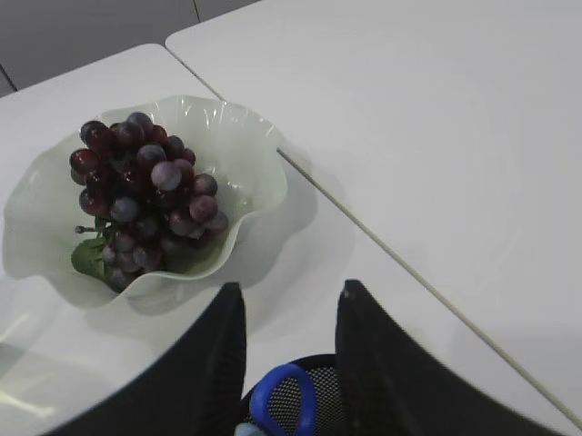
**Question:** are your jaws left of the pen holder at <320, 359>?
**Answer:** yes

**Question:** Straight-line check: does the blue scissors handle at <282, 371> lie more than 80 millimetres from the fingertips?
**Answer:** no

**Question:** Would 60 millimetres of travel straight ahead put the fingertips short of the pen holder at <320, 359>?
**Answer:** no

